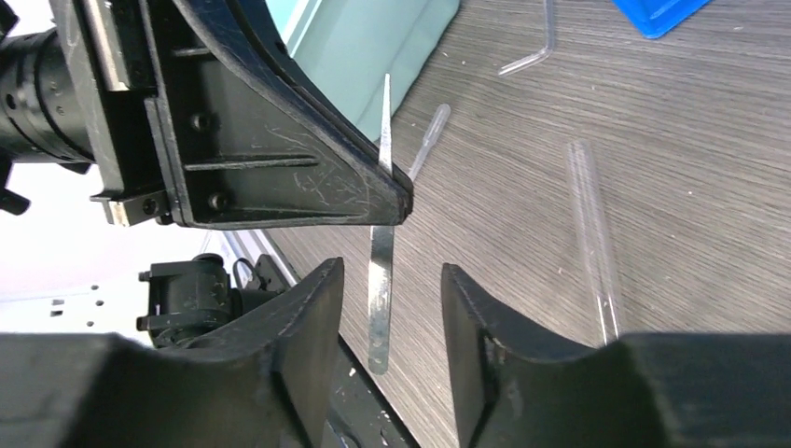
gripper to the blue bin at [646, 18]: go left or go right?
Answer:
right
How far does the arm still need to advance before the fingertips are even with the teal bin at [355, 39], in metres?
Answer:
0.248 m
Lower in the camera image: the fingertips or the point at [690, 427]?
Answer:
the point at [690, 427]
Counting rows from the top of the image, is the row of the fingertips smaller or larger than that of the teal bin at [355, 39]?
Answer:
larger
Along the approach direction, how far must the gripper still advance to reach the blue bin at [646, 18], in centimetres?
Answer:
16.8 cm
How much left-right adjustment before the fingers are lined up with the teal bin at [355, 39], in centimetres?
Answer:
left: 3.3 cm
